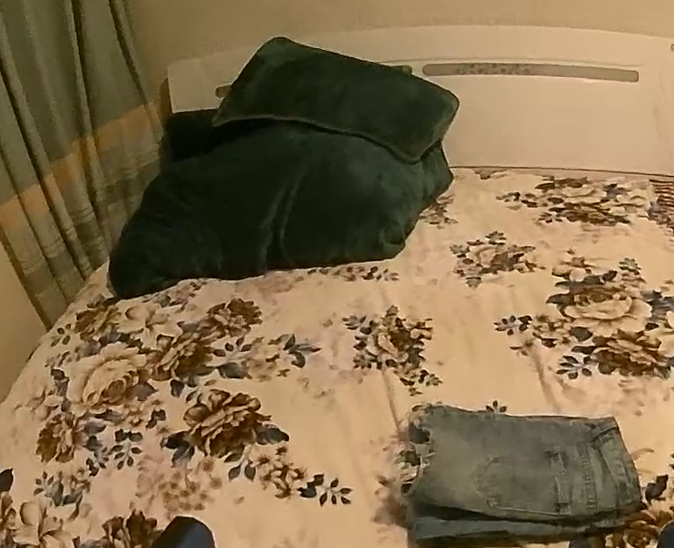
<question>Give an estimate of the distance between the surface at x=77, y=375 and the floral bedspread at x=271, y=381. Report lengths in m. Just the number.</question>
<answer>0.49</answer>
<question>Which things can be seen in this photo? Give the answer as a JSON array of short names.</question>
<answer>["bed", "floral bedspread", "white headboard", "dark green pillow", "dark green plush bedding", "folded denim garment", "curtain"]</answer>
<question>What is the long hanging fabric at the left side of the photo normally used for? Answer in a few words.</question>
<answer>Covering a window</answer>
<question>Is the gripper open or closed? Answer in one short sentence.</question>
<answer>Only small dark shapes show at the bottom edge, so it's not clear, but nothing is seen held between them.</answer>
<question>Next: the floral bedspread at x=271, y=381 or the surface at x=41, y=357, which is closer to the camera?</question>
<answer>floral bedspread at x=271, y=381</answer>
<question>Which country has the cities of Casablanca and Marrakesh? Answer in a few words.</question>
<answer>Morocco</answer>
